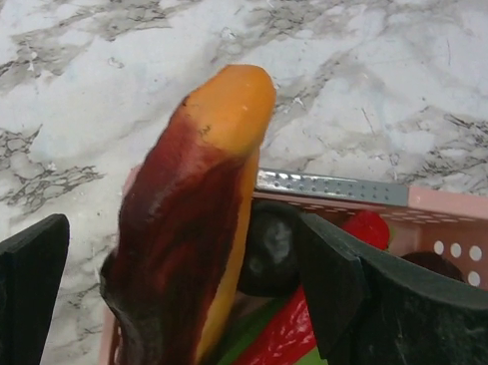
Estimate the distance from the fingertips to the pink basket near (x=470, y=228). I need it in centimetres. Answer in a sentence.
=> Measured at the fingertips, my distance to the pink basket is 17.8 cm.
